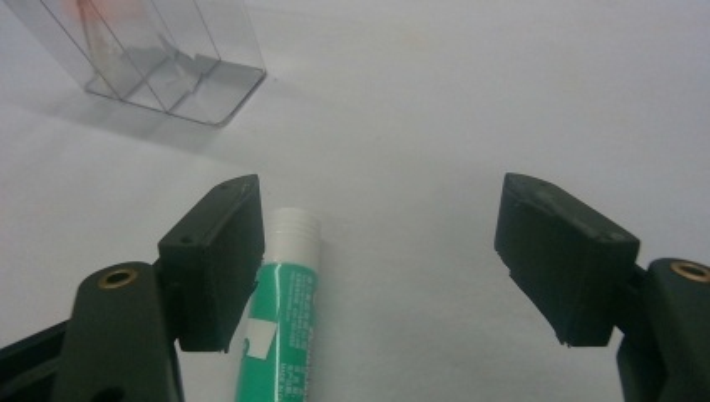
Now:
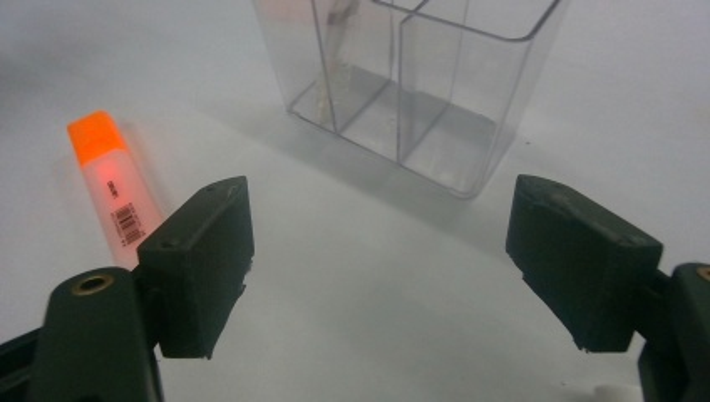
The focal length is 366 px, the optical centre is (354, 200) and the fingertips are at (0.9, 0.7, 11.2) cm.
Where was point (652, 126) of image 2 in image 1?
[376, 52]
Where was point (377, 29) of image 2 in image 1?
out of view
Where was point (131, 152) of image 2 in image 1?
out of view
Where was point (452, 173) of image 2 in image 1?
[214, 111]
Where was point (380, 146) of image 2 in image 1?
[156, 102]
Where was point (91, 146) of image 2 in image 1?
out of view
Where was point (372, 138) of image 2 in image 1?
[152, 98]
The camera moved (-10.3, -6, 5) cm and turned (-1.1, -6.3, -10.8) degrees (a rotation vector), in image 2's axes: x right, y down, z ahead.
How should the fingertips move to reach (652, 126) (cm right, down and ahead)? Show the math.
Match in image 1: (376, 52)
Lens distortion: small
Corrected for the turn = (376, 52) rotated by (1.1, 6.3, 10.8) degrees = (446, 52)
Parallax in x = 446 − 652 = -206 px
Pixels from centre = 446 − 354 = 92 px
Depth = (focal length × move right − pixels from centre × move ahead) ÷ parallax = (366 × (-10.3) − 92 × 5) ÷ (-206) = (-3769.8 − 460) ÷ (-206) = -4229.8 ÷ (-206) = 20.5 cm
Right of the camera ≈ 16.9 cm
Down from the camera ≈ -4.2 cm
From the fingertips = (right, down, depth) − fingertips = (16.9, -4.2, 20.5) − (0.9, 0.7, 11.2) = (16.0, -4.9, 9.3) cm
Between the fingers? no
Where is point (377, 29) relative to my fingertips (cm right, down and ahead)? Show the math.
Match in image 1: out of view, so can't triangulate
Depth by eye ≈ 13.6 cm
Right of the camera = (x − centre x) × depth ÷ focal length = (377 − 354) × 13.6 ÷ 366 = 0.9 cm
Down from the camera = (y − centre y) × depth ÷ focal length = (29 − 200) × 13.6 ÷ 366 = -6.4 cm
From the fingertips = (right, down, depth) − fingertips = (0.9, -6.4, 13.6) − (0.9, 0.7, 11.2) = (0.0, -7.1, 2.4) cm
Between the fingers? no
